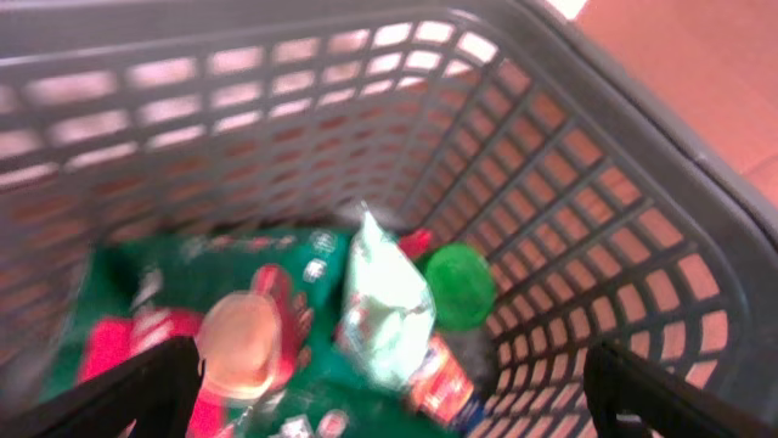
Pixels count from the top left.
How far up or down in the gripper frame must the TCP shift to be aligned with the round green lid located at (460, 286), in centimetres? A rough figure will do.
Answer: 11 cm down.
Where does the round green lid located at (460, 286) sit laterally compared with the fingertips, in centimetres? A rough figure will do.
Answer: 5 cm to the right.
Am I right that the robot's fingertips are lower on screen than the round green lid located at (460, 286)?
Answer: Yes.
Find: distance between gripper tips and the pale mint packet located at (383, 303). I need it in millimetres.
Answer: 166 mm.
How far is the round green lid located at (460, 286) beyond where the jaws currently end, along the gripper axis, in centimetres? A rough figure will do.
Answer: 18 cm.
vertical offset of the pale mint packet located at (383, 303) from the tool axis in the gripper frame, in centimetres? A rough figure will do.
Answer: 9 cm down.
